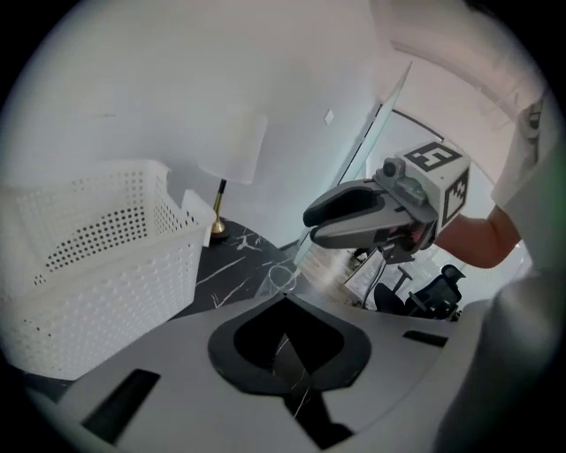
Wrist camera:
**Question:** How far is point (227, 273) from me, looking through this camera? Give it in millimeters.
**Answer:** 341 millimetres

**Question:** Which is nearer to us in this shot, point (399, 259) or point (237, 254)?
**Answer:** point (399, 259)

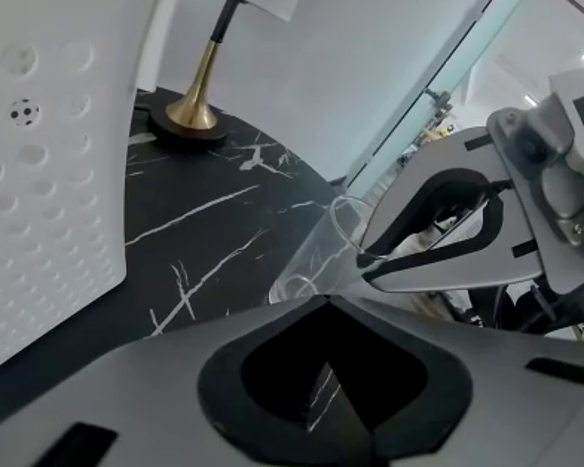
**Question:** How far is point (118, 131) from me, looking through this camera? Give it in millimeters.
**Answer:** 81 millimetres

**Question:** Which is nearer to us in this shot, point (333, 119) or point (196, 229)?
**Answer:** point (196, 229)

